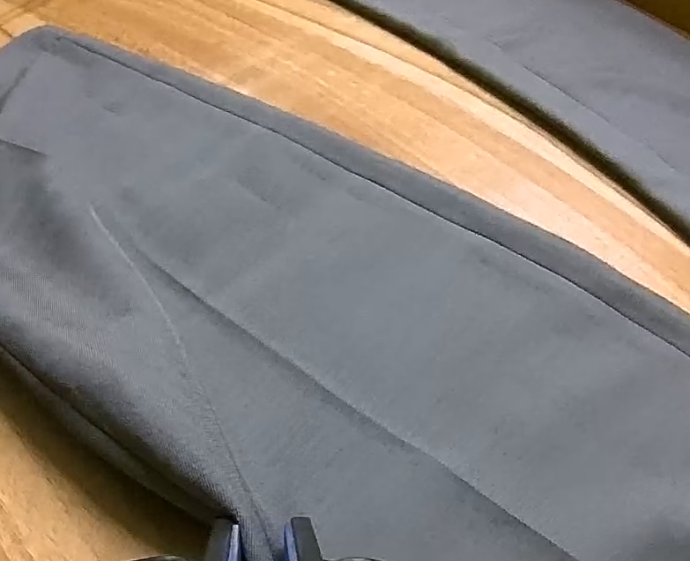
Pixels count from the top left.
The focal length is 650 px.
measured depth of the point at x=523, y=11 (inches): 17.6
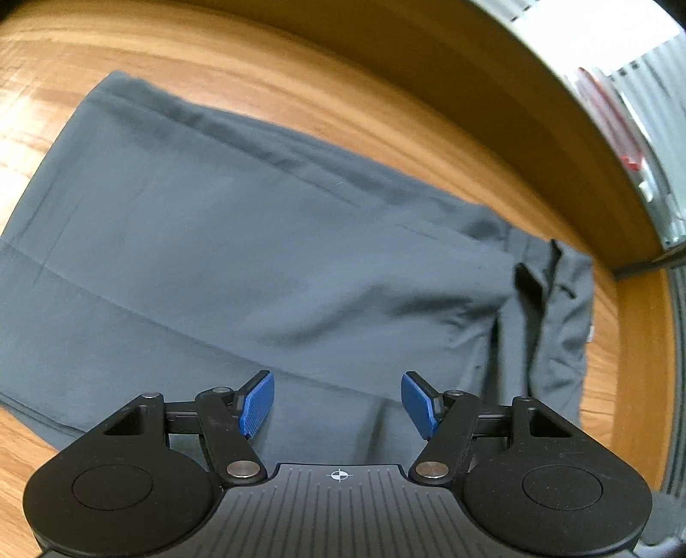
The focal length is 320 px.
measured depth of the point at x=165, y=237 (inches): 6.6
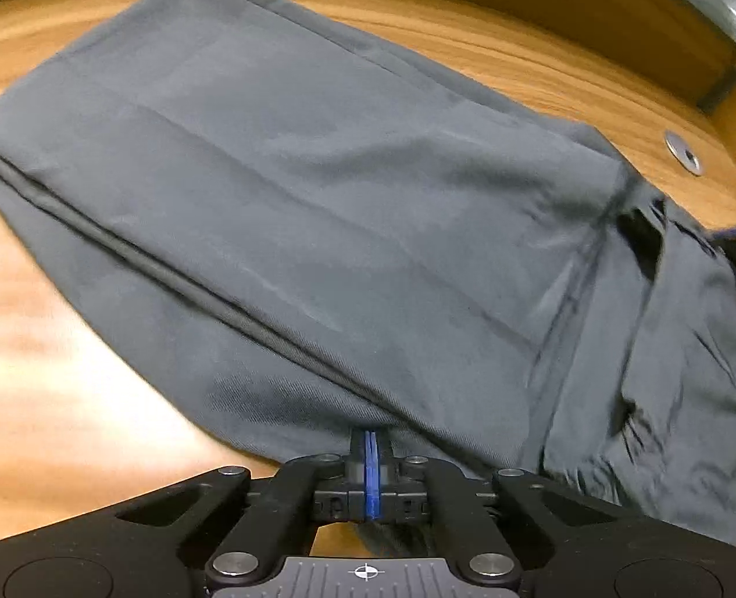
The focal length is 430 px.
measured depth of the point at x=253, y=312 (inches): 6.7
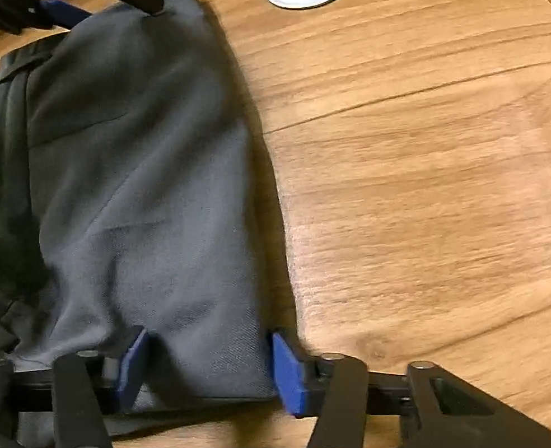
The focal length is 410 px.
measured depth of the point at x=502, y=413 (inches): 2.6
